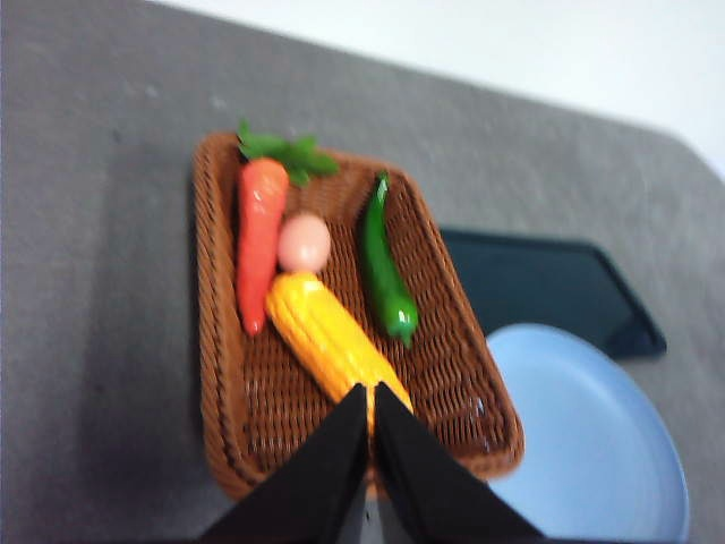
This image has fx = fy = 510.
If the image were spun a whole turn in its own plane, would the green pepper at (385, 278) lie to the right or left of the red-orange carrot at (258, 240)?
=> right
Suppose the green pepper at (385, 278) leans over sideways onto the red-orange carrot at (258, 240). Which side of the green pepper at (385, 278) should be propped, left or right, camera's view?
=> left
